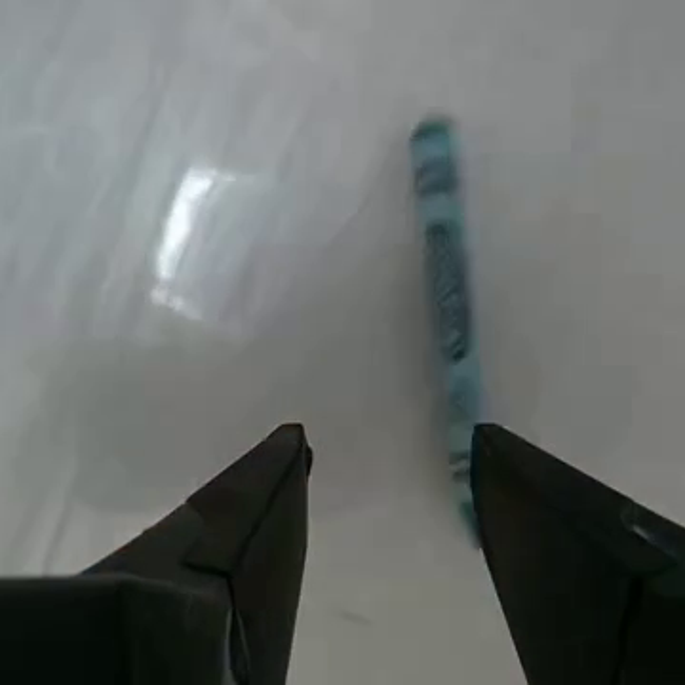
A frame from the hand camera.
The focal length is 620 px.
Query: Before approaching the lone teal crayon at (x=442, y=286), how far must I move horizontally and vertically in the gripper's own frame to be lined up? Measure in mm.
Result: 12 to the right and 25 up
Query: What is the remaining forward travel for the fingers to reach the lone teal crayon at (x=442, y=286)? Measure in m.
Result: 0.024
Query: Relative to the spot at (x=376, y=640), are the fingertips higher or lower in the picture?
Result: higher
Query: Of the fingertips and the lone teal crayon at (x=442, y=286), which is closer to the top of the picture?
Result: the lone teal crayon at (x=442, y=286)
